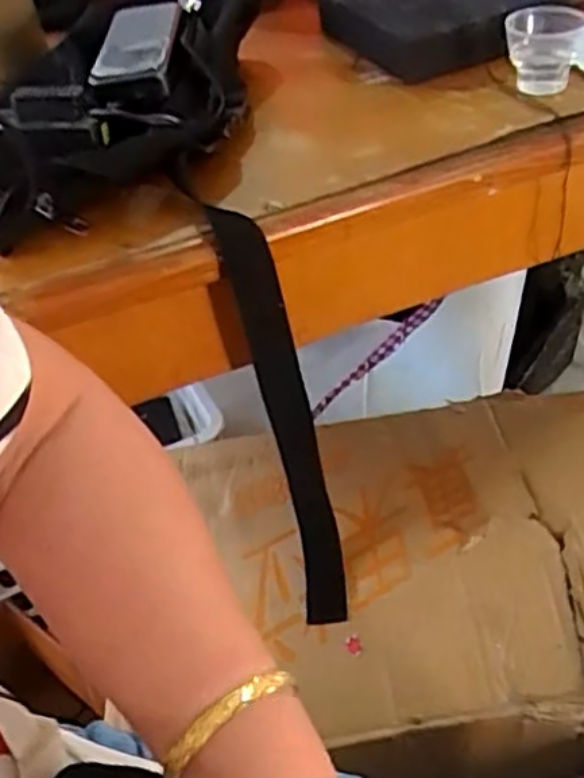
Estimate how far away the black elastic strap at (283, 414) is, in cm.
55.3
